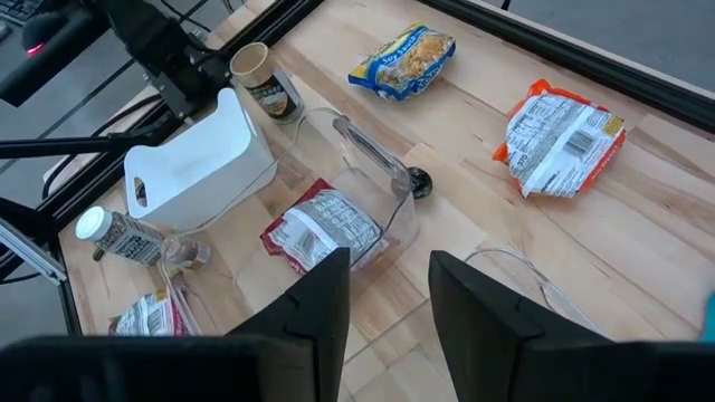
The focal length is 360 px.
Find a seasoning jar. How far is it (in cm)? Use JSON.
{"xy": [120, 235], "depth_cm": 47.2}
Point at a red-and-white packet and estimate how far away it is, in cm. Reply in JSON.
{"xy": [324, 223], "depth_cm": 40.3}
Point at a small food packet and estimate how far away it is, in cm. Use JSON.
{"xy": [400, 68], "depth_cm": 48.1}
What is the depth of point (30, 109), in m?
2.555
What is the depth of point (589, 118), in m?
0.378
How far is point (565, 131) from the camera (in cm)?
37.5
